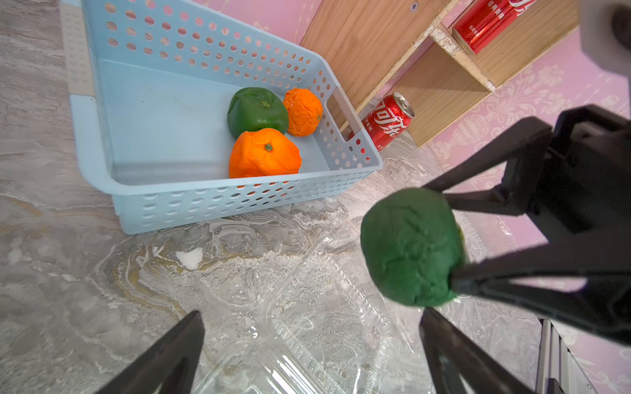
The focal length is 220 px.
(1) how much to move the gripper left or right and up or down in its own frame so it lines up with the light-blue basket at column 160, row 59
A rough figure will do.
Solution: 0.18 m to the left and 0.10 m up
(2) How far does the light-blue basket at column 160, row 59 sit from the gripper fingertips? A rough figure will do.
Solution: 0.31 m
